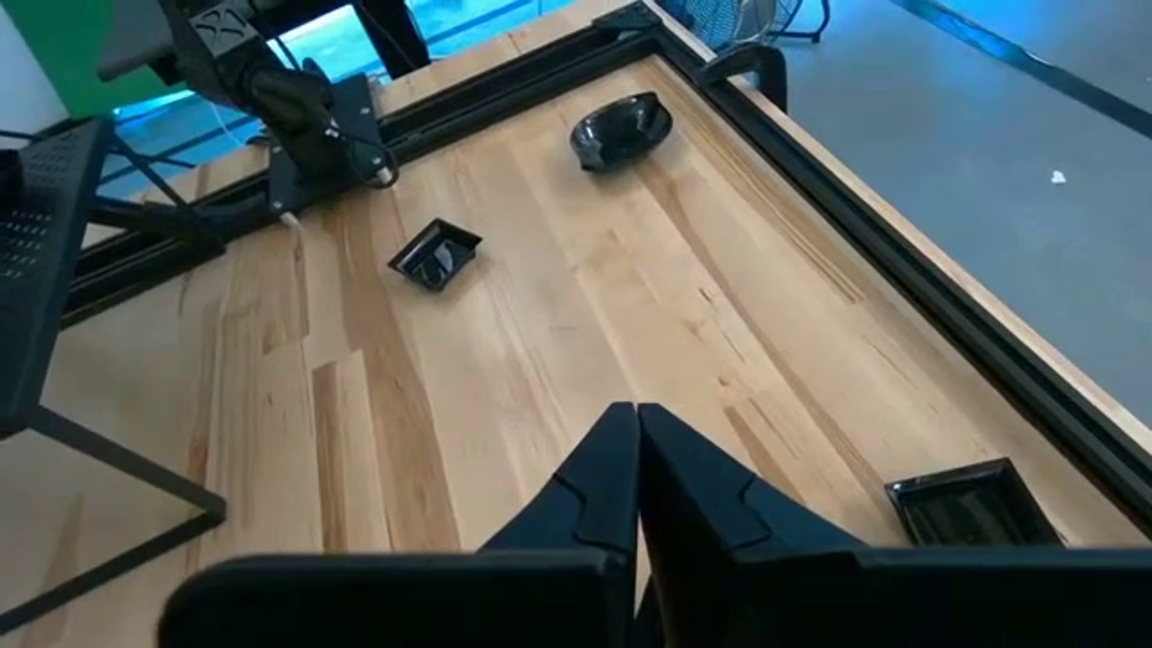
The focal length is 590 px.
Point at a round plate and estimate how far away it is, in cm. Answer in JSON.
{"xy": [620, 132], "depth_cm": 51.4}
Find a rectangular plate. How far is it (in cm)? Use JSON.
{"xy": [965, 504], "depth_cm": 29.1}
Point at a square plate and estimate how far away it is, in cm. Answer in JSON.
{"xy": [436, 256], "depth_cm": 49.6}
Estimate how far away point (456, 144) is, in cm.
60.8
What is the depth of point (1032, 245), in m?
1.372
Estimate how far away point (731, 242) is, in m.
0.439
